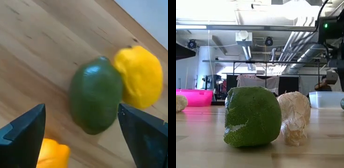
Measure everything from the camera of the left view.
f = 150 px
fingertips—the green lime @ (94, 102) distance? Answer: 3.0 cm.
fingertips to the yellow lemon @ (142, 76) under 4 cm? (Y/N) Answer: N.
